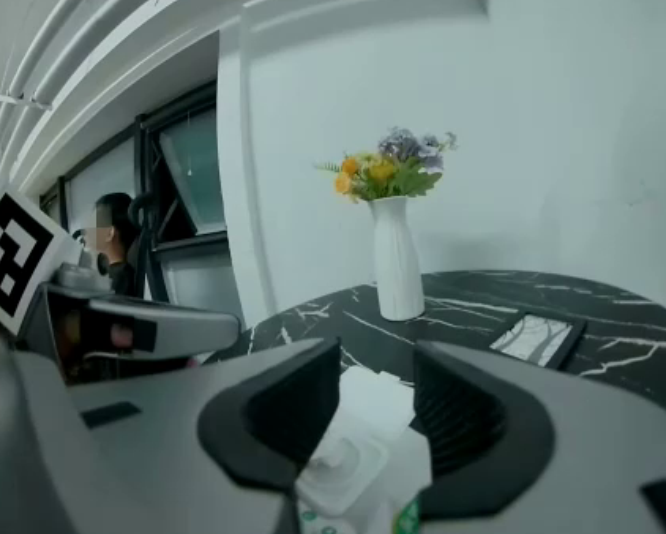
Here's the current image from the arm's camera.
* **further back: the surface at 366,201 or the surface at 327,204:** The surface at 327,204
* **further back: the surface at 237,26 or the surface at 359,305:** The surface at 237,26
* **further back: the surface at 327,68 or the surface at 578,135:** The surface at 327,68
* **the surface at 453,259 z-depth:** 68.2 centimeters
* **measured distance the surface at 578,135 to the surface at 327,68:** 83.0 centimeters
